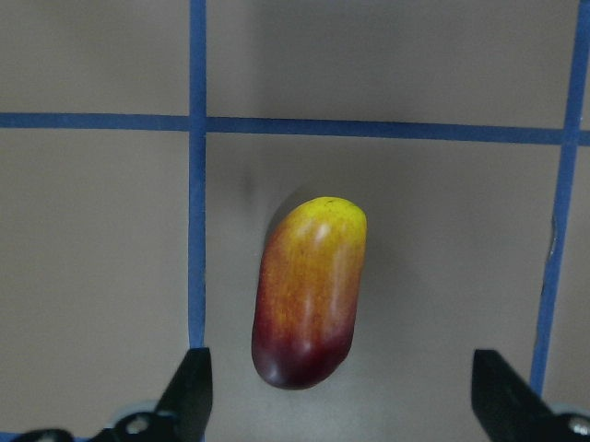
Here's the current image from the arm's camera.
[request] distance camera the spot at (89, 287)
[reply] 29.1 cm
[request] Distance between the spot at (439, 380) and the spot at (446, 204) please
[reply] 12.3 cm
[request] What's the range from the camera to the spot at (24, 423)?
[reply] 30.8 cm
[request] how far away is the spot at (175, 110) from the camera in this shot
[reply] 27.2 cm
[request] Report the depth value at the spot at (545, 112).
[reply] 26.9 cm
